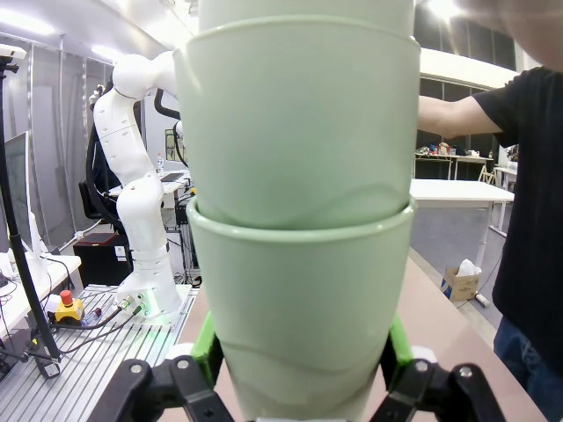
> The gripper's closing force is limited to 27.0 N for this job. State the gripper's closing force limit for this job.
27.0 N
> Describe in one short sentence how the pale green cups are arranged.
They are stacked one inside another.
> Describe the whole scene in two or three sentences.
A gripper with black and bright green fingers is around a stack of pale green cups, which fills the middle of the view. A white robot arm stands on a ribbed metal surface at the left, and a person in a black top and jeans is at the right. The setting looks like a brightly lit lab or workshop with tables and equipment in the background.
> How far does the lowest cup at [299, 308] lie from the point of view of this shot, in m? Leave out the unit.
0.076
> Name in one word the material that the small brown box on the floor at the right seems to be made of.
Cardboard
